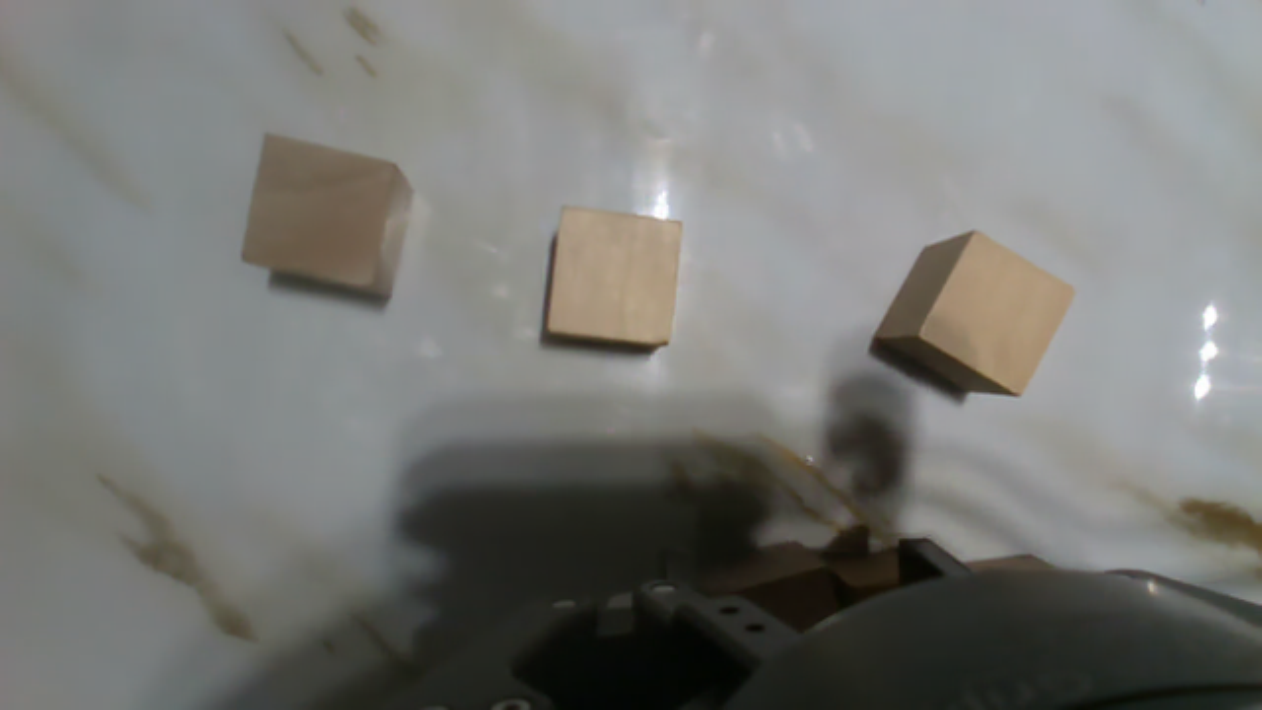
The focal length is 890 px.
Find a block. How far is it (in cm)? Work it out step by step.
Position in the image: (975, 316)
Edge pixels: (907, 276), (1044, 350)
Span in pixels = sqrt((1044 - 907)^2 + (350 - 276)^2) = 156 px
Physical span: about 4.0 cm
Distance from the camera = focal length * physical span / span in pixels = 890 * 4.0 / 156 = 22.8 cm
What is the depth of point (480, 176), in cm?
23.5
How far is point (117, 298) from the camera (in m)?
0.226
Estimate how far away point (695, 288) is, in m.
0.241
